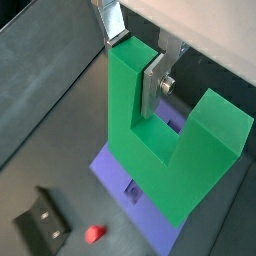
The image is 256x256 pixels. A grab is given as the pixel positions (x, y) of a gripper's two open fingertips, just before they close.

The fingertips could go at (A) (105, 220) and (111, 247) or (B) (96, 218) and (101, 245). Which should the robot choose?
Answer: B

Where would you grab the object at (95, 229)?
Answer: [[94, 219], [97, 248]]

